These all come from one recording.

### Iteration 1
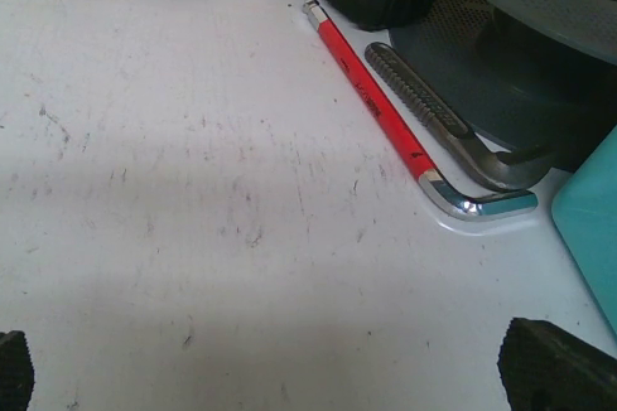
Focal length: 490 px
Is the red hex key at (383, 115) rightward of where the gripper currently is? Yes.
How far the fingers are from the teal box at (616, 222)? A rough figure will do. 7 inches.
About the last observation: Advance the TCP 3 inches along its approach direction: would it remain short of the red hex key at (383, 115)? Yes.

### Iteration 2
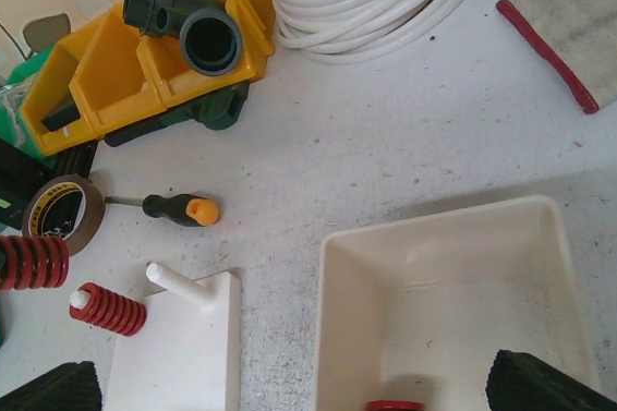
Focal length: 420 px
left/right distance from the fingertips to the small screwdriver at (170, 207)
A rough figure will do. 4 inches to the left.
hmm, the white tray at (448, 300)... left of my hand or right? Right.

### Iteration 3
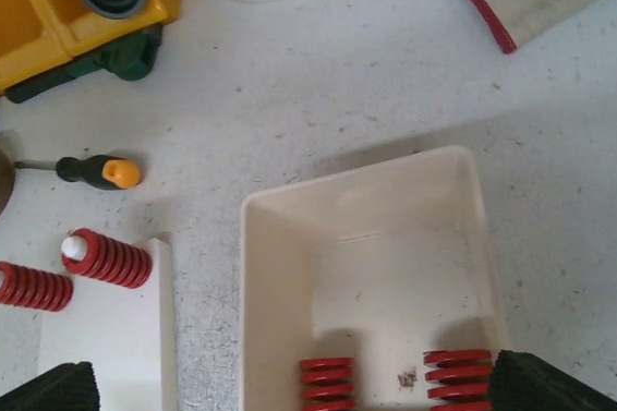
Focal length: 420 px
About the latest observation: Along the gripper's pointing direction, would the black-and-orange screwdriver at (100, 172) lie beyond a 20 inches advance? No.
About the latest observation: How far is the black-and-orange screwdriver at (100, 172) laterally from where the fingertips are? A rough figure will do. 6 inches to the left.
